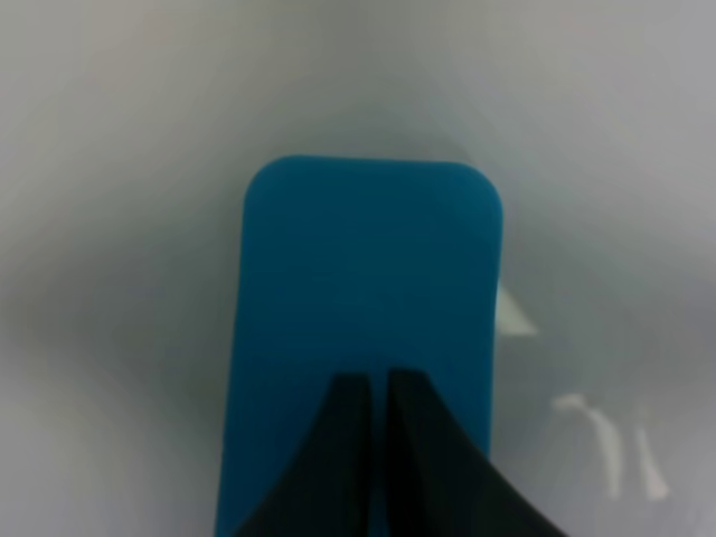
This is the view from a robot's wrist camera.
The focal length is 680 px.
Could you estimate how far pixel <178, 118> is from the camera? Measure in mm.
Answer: 167 mm
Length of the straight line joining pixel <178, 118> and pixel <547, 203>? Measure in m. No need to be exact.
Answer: 0.09 m
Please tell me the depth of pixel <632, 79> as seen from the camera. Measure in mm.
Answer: 161 mm
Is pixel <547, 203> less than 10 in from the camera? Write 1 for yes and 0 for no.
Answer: 1
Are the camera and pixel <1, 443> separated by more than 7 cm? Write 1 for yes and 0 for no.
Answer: 1
